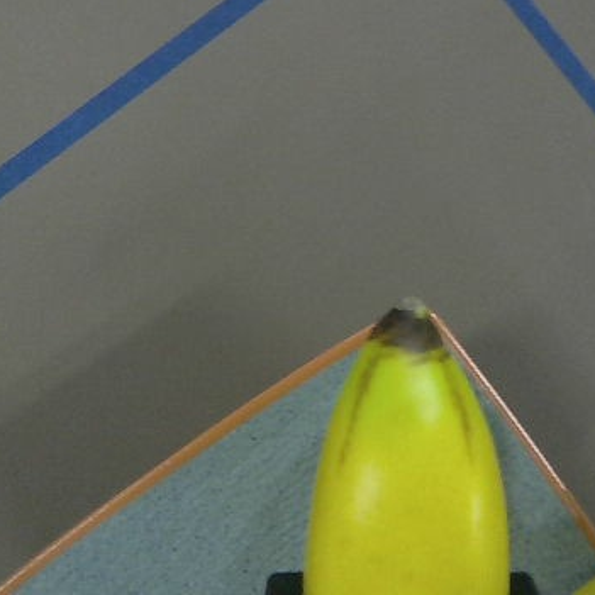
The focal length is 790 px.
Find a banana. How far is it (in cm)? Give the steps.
Position in the image: (409, 500)
Edges: (322, 447), (494, 447)
Span in pixels = 494 − 322 = 172 px
Real span ≈ 3.7 cm
Distance = focal length × real span ÷ span in pixels = 790 × 3.7 ÷ 172 = 17.0 cm
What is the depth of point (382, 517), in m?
0.157
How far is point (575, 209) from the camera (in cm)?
34.3
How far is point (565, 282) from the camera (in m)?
0.340
